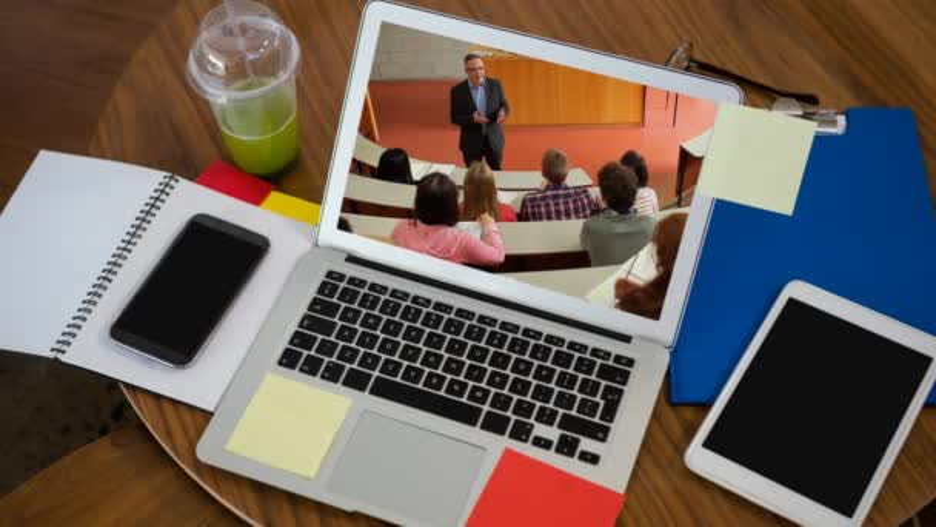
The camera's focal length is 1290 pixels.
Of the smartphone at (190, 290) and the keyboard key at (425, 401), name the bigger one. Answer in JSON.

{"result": "smartphone"}

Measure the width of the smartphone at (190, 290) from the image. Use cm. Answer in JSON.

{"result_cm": 7.2}

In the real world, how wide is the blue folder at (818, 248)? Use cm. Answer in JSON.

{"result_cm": 24.9}

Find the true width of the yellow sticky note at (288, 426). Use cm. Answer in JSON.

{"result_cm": 8.4}

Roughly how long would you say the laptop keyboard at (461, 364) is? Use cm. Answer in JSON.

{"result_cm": 27.1}

